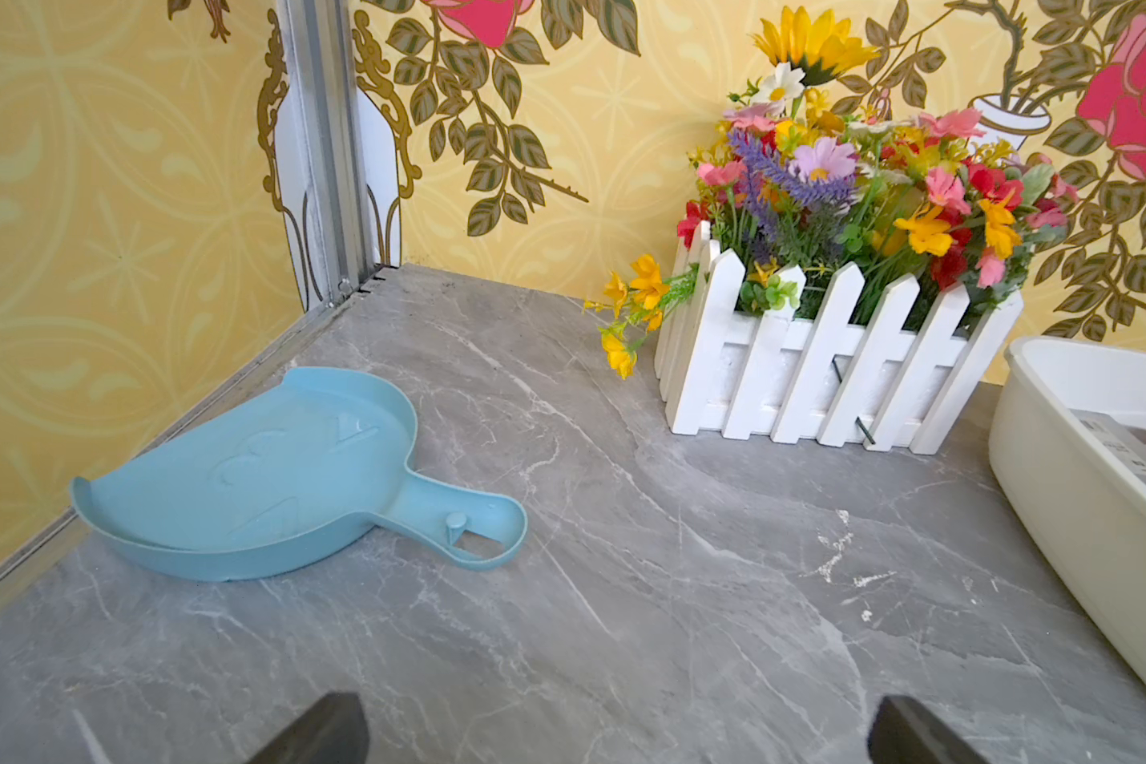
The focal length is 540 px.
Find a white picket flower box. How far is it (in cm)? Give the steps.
Position in the image: (777, 377)
Endpoints: (814, 437), (853, 264)
Span in the image = sqrt((853 - 814)**2 + (437 - 264)**2) = 177 px
True span ~ 11.9 cm
Distance = focal length * true span / span in the image = 540 * 11.9 / 177 = 36.3 cm
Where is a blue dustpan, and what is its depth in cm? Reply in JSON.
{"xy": [238, 503], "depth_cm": 26.1}
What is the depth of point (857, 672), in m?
0.24
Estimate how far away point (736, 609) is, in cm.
26.1
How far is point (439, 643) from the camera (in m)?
0.23
